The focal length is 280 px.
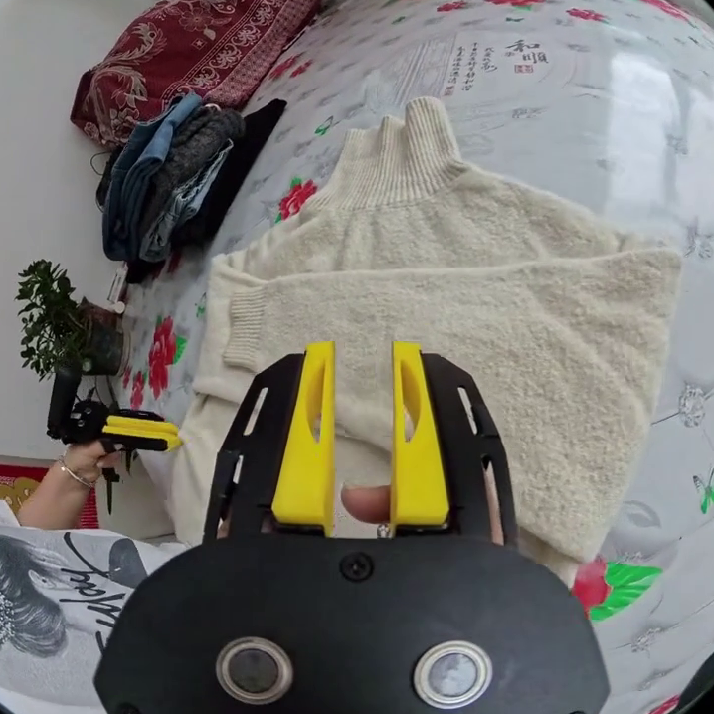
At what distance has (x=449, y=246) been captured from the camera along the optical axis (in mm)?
232

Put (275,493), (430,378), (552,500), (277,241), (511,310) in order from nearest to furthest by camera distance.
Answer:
(275,493), (430,378), (552,500), (511,310), (277,241)

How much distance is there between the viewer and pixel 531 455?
0.498ft

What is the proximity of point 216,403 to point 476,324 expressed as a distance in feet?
1.174

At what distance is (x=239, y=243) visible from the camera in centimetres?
45.5

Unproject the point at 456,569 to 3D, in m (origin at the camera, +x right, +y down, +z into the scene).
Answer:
(0.020, 0.041, 0.044)

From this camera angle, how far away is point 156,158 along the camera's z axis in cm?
29.4

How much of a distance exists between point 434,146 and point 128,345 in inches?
40.38

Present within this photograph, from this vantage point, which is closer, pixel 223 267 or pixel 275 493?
pixel 275 493

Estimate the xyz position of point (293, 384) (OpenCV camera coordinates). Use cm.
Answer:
(-2.2, 0.9, 9.4)

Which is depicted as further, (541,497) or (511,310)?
(511,310)

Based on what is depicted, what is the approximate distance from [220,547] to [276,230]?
1.310 feet

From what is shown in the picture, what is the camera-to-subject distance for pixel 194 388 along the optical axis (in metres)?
0.378

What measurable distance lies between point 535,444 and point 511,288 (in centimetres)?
11.2

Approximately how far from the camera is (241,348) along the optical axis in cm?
34.0

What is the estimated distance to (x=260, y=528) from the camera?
56mm

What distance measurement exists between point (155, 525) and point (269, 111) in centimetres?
265.7

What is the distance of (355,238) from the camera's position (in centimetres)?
28.8

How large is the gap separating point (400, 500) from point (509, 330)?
16.2 cm

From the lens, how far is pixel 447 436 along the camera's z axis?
77 mm

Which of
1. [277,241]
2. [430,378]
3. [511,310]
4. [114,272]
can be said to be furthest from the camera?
[114,272]

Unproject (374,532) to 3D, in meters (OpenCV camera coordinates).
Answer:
(0.018, 0.161, 0.229)

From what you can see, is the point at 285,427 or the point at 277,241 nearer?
the point at 285,427
